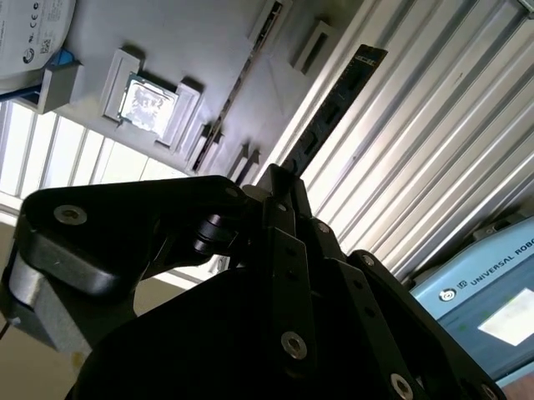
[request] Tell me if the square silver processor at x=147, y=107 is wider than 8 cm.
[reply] no
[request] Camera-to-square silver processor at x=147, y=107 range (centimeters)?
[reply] 24.9
